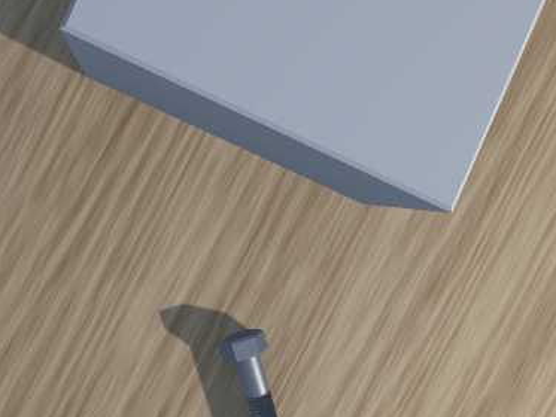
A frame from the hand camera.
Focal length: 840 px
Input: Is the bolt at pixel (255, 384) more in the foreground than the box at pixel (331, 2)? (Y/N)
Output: N
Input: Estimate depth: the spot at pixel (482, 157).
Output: 20.4cm
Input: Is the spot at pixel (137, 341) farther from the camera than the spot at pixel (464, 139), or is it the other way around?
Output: The spot at pixel (137, 341)
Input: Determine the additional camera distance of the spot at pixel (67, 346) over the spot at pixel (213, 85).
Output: 5.8cm
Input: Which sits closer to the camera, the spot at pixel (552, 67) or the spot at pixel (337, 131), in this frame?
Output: The spot at pixel (337, 131)
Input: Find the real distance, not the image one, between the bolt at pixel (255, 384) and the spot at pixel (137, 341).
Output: 2.9cm
